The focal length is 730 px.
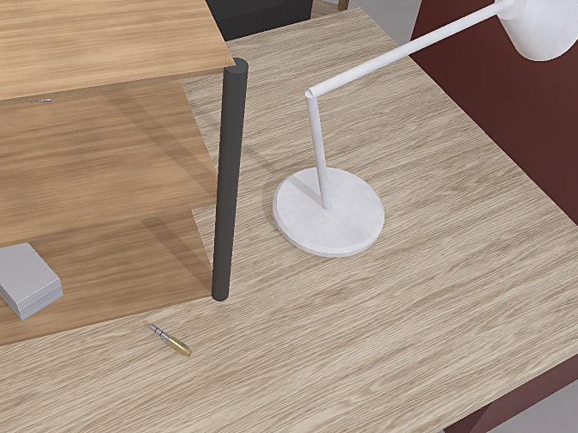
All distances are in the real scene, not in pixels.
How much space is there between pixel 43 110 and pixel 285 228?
1.046ft

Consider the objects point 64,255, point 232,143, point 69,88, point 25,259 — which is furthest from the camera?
point 64,255

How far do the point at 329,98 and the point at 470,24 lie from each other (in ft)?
1.111

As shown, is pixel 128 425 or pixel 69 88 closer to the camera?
pixel 69 88

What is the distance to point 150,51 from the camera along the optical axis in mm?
601

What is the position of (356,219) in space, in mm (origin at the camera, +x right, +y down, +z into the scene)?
(86, 4, 938)

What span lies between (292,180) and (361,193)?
93 mm

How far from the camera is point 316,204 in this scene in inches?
37.27

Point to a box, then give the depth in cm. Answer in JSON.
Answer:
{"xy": [21, 277], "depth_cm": 79.8}

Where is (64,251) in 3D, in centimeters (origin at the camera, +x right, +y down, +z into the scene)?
(-26.8, 4.1, 87.1)

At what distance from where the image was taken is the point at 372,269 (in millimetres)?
913

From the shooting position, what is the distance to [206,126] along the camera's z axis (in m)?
1.040

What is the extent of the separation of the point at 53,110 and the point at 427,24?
75.6 centimetres

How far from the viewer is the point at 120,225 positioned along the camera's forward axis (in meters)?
0.904

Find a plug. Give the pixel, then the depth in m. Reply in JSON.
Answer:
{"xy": [172, 341], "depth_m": 0.805}

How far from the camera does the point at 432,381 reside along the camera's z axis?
2.701 ft

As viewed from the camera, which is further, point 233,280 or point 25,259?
point 233,280

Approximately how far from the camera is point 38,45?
59.1 cm

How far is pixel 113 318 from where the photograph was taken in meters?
0.825
